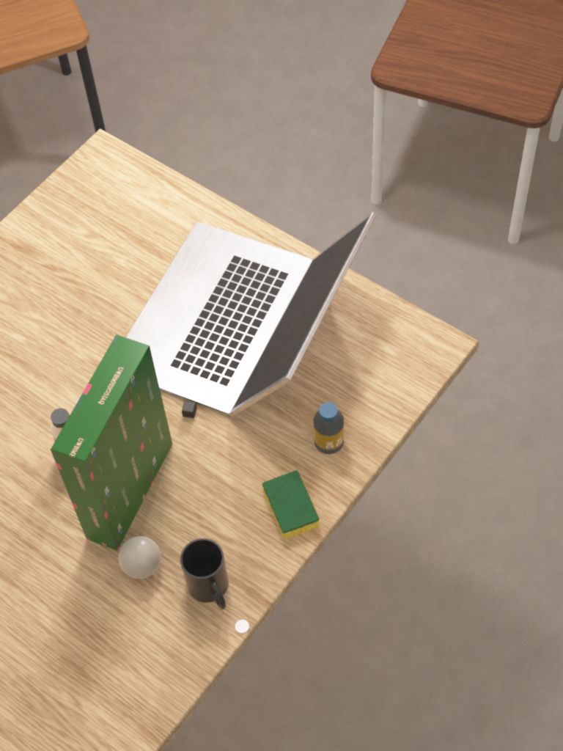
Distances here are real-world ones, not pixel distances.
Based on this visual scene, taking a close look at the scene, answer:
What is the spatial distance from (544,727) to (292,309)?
1.082 meters

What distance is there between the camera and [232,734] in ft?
8.749

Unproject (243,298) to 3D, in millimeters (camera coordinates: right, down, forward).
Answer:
(-68, -140, 2301)

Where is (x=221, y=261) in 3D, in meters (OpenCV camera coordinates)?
(-0.112, -0.210, 2.349)

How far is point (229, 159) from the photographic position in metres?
3.517

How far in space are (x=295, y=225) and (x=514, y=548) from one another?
1061 millimetres

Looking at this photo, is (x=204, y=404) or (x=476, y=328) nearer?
(x=204, y=404)

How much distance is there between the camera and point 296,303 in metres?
2.234

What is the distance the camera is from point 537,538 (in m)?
2.875

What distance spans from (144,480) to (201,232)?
542 millimetres

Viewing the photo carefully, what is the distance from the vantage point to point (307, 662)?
274.3cm

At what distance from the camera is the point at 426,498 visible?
2.940 meters

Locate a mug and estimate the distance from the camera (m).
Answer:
[205,565], 2.036 m

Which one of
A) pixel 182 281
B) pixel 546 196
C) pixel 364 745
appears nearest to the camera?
pixel 182 281

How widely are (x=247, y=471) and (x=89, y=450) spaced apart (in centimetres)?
38.6

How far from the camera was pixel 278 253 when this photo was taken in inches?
92.65

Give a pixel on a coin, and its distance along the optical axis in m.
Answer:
(242, 626), 1.980 m

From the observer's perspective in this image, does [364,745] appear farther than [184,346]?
Yes

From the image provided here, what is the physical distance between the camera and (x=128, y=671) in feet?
6.402
